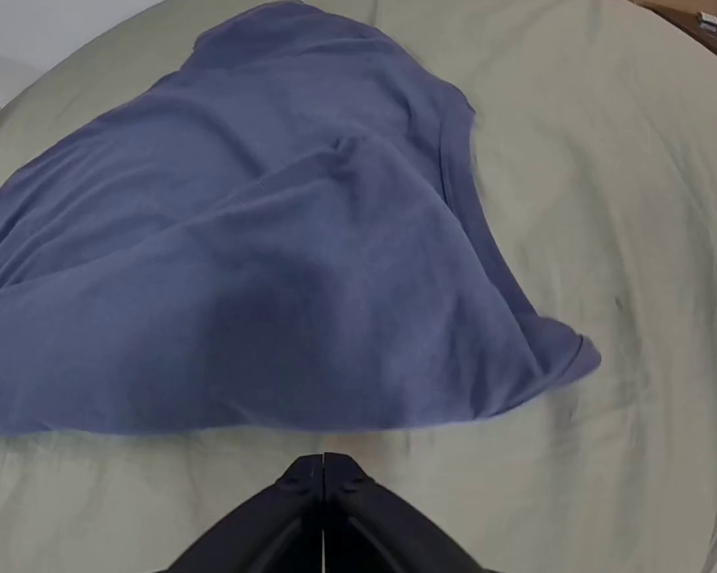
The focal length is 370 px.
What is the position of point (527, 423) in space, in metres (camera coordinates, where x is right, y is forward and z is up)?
(0.071, 0.139, -0.055)

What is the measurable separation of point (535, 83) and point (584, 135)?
0.066m

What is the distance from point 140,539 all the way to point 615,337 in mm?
246

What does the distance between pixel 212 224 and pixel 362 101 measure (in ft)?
0.446

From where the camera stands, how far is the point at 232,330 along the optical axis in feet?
0.578

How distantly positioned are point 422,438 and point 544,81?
0.272 meters

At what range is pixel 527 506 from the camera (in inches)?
4.82

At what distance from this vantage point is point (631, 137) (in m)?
0.206

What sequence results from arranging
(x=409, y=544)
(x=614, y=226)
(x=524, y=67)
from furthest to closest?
(x=524, y=67) > (x=614, y=226) > (x=409, y=544)

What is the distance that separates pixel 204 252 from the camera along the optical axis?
197 mm

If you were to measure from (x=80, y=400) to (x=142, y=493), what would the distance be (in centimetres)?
6.5

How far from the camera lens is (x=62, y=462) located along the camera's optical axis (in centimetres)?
15.5

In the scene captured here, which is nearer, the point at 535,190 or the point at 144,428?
the point at 144,428

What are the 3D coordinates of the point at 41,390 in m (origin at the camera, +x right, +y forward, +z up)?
(-0.193, 0.167, -0.062)

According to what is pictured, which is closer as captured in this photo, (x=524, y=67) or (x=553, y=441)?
(x=553, y=441)

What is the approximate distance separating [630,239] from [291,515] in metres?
0.207

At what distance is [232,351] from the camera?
171 mm

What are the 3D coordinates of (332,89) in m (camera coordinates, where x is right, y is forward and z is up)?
(-0.017, 0.258, 0.149)

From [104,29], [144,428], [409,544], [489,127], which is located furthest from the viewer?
[104,29]

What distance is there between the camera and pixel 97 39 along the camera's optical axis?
670 mm

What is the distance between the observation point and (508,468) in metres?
0.132

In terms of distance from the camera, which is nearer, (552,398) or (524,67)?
(552,398)

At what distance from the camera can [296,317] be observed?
0.171m
